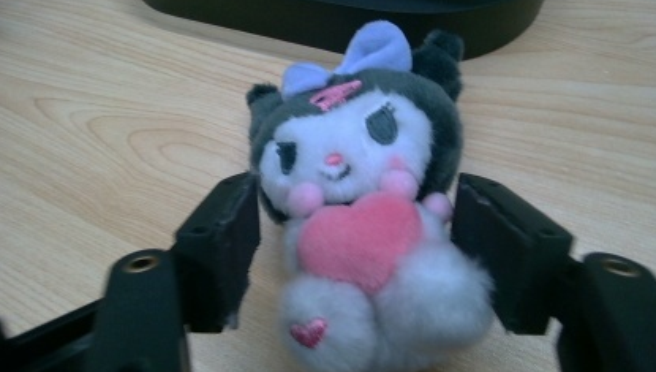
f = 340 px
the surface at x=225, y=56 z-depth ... 20.2cm.
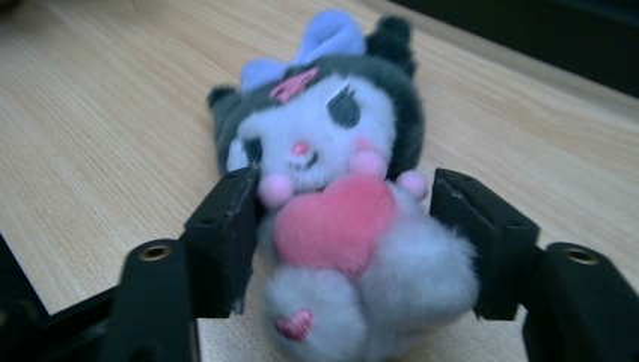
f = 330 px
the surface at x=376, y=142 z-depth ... 8.7cm.
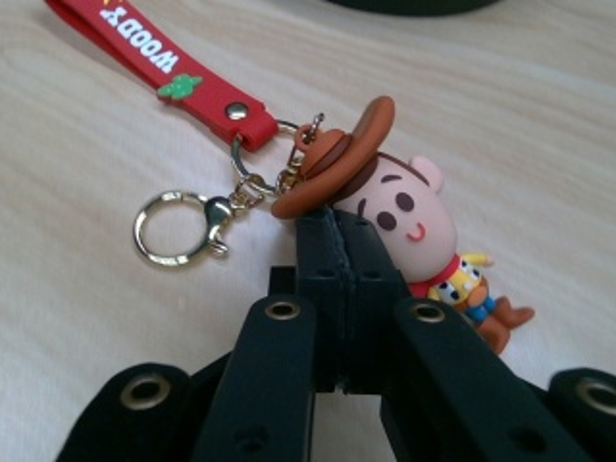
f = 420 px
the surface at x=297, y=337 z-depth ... 6.3cm.
